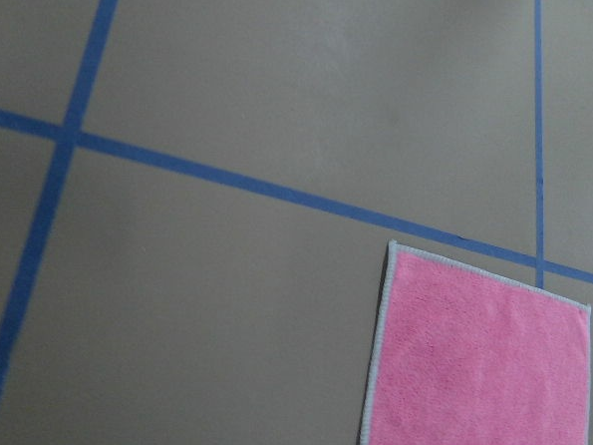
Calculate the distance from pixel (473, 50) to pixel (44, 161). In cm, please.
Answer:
About 38 cm, straight-line.
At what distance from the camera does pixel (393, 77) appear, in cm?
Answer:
Approximately 38 cm.
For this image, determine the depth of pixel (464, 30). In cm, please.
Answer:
Its depth is about 43 cm.
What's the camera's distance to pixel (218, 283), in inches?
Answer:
11 in, roughly.
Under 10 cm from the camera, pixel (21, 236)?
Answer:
no
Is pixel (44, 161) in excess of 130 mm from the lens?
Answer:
yes
